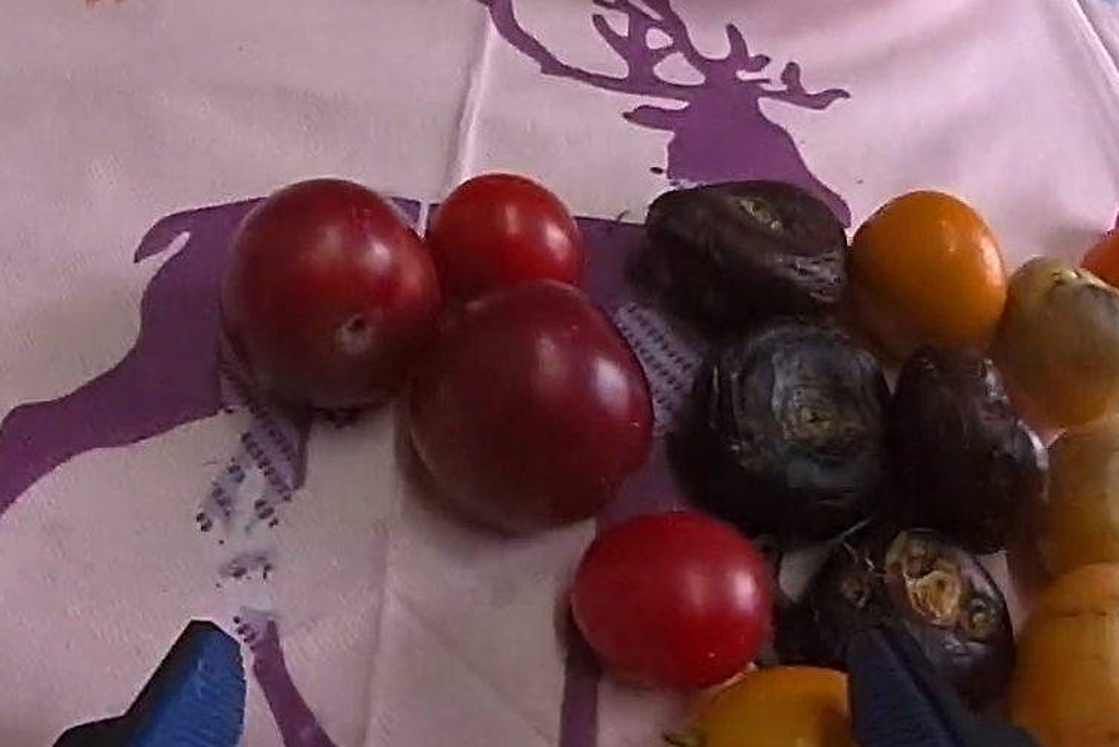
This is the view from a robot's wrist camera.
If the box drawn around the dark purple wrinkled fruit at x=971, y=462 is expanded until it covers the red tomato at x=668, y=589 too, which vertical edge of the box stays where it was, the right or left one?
right
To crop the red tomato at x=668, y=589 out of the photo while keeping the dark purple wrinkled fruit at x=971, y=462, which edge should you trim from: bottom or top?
bottom
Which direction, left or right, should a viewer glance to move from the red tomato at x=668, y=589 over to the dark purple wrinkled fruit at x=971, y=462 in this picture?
right
